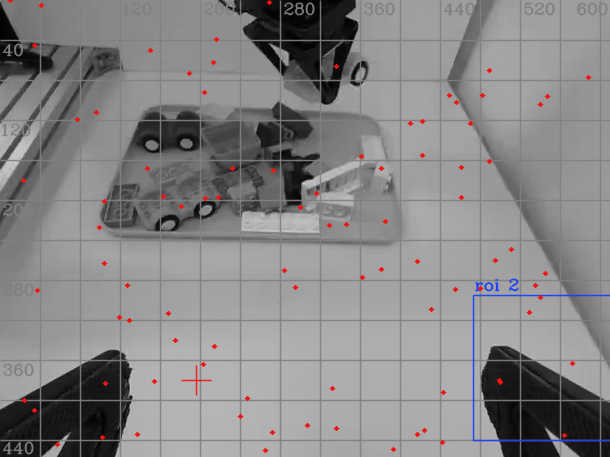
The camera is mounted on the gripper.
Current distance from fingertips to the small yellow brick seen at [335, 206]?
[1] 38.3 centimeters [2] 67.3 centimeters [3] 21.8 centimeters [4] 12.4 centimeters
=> 1
